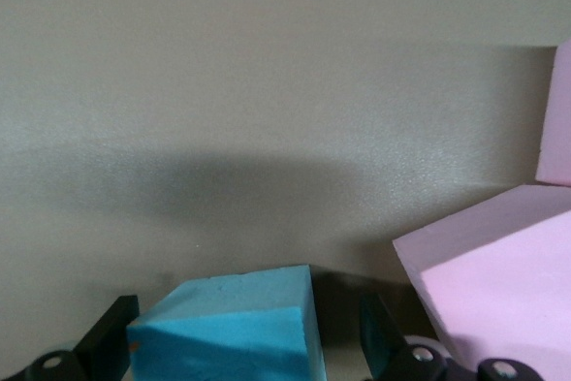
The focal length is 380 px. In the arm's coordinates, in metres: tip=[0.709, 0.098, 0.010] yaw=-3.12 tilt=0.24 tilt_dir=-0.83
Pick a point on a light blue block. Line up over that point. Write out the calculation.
Light blue block: at (231, 333)
Where the gripper would land: (250, 299)
Offset right in the picture: about 0.003 m
Offset up in the picture: about 0.002 m
Picture right, in the arm's axes = (cos(yaw), sin(yaw)) = (cos(-3.12), sin(-3.12)) = (-1.000, -0.022)
Picture up, in the arm's axes = (-sin(yaw), cos(yaw)) = (0.022, -1.000)
Move = offset right * picture right + offset up * picture up = 0.003 * (-1.000, -0.022) + 0.002 * (0.022, -1.000) = (-0.003, -0.002) m
Target = tip + move = (0.709, 0.098) + (-0.003, -0.002) = (0.706, 0.096) m
Length of the move = sqrt((-0.003)^2 + (-0.002)^2) = 0.004 m
Already lined up (within 0.02 m)? 0.004 < 0.02, so yes
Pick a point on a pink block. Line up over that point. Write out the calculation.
Pink block: at (493, 269)
Where the gripper would land: (250, 299)
Offset right in the picture: about 0.083 m
Offset up in the picture: about 0.024 m
Picture right, in the arm's axes = (cos(yaw), sin(yaw)) = (cos(-3.12), sin(-3.12)) = (-1.000, -0.022)
Picture up, in the arm's axes = (-sin(yaw), cos(yaw)) = (0.022, -1.000)
Move = offset right * picture right + offset up * picture up = 0.083 * (-1.000, -0.022) + 0.024 * (0.022, -1.000) = (-0.082, -0.026) m
Target = tip + move = (0.709, 0.098) + (-0.082, -0.026) = (0.627, 0.072) m
Length of the move = sqrt((-0.082)^2 + (-0.026)^2) = 0.086 m
Already lined up (within 0.02 m)? 0.086 >= 0.02, so no
